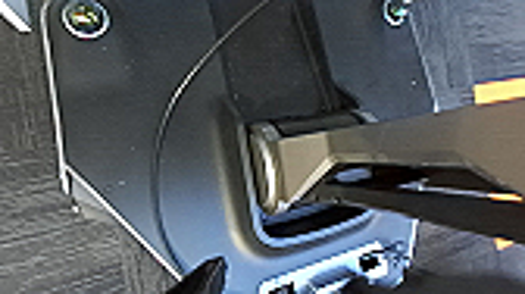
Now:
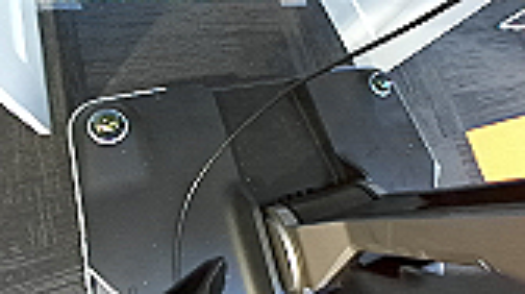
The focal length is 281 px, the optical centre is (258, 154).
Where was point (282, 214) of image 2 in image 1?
[267, 131]
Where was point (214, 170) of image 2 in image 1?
[199, 80]
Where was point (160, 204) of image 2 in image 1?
[141, 109]
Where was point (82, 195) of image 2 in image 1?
[57, 91]
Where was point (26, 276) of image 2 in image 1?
[12, 176]
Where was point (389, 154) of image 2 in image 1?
[388, 90]
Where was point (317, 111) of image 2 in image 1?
[319, 32]
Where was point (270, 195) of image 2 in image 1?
[257, 116]
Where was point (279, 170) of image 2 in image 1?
[271, 92]
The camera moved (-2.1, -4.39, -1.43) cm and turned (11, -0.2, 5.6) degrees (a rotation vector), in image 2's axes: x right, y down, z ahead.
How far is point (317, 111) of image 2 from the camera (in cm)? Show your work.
In image 1: (319, 32)
Lens distortion: small
Corrected for the turn = (319, 32) rotated by (-11, 0.2, -5.6) degrees = (307, 87)
Shift in y = 87 - 111 = -24 px
Pixels from centre = 87 - 154 = -67 px
Depth = (focal length * move down - pixels from centre * move ahead) / shift = (281 * (-4.39) - (-67) * (-1.43)) / (-24) = (-1233.59 - 95.81) / (-24) = -1329.4 / (-24) = 55.4 cm
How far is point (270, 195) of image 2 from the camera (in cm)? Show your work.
In image 1: (257, 116)
Lens distortion: small
Corrected for the turn = (257, 116) rotated by (-11, 0.2, -5.6) degrees = (257, 170)
Shift in y = 170 - 195 = -25 px
Pixels from centre = 170 - 154 = 16 px
Depth = (focal length * move down - pixels from centre * move ahead) / shift = (281 * (-4.39) - 16 * (-1.43)) / (-25) = (-1233.59 - (-22.88)) / (-25) = -1210.71 / (-25) = 48.4 cm
